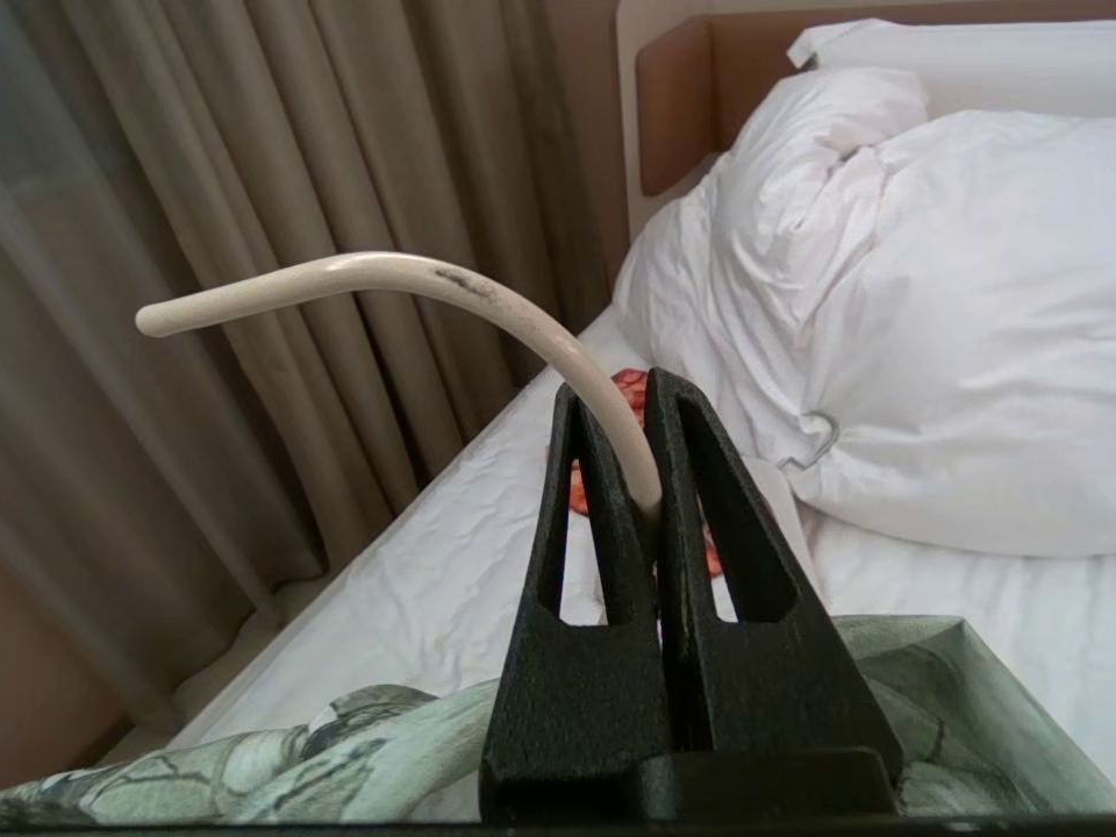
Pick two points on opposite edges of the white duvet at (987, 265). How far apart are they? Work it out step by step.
Actual size ≈ 58.2 cm
Opposite edges: (940, 543), (1013, 112)
Size in pixels = √((1013 - 940)² + (543 - 112)²) = 437 px
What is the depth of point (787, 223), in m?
1.00
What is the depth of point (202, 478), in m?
1.69
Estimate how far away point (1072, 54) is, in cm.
114.1
